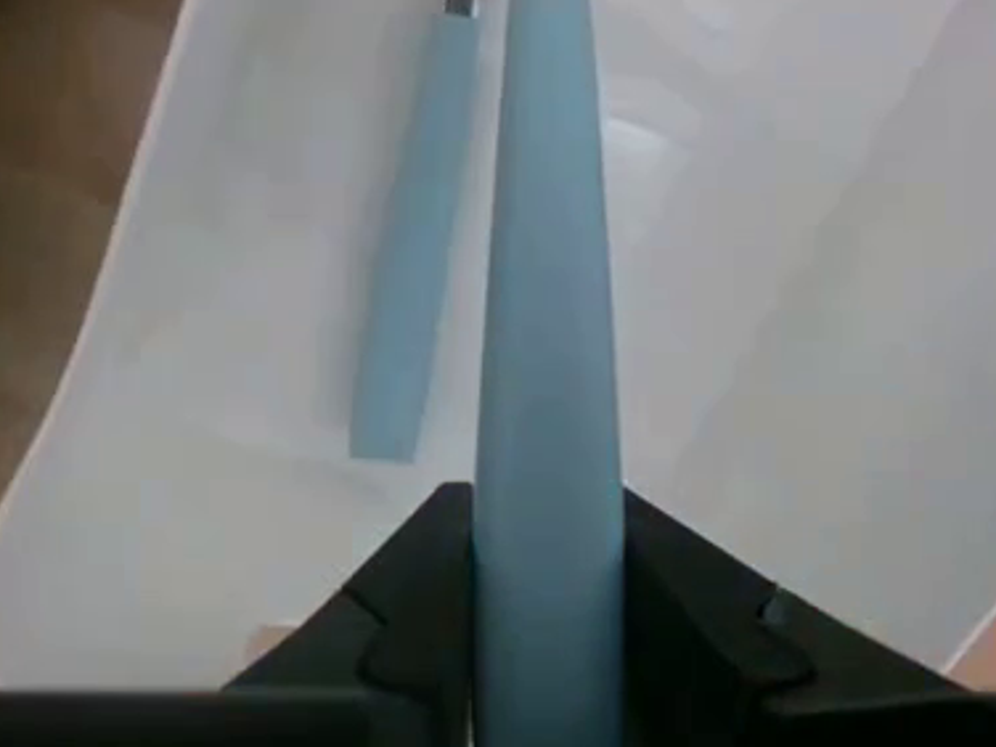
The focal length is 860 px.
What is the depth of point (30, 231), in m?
0.165
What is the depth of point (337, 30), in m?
0.154
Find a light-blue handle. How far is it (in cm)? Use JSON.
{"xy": [552, 499], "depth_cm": 8.4}
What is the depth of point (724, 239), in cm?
18.2
